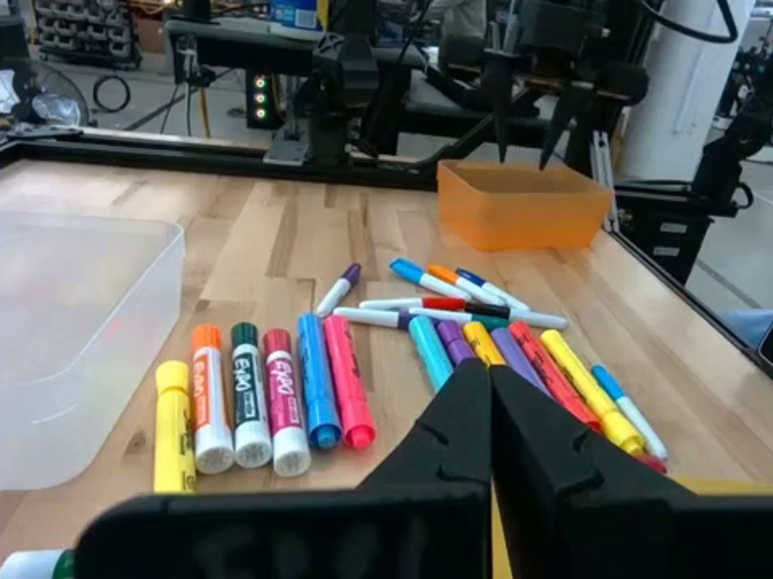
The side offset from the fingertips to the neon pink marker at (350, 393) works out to 7 centimeters to the left.
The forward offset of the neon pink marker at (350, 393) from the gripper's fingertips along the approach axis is 17 centimeters.
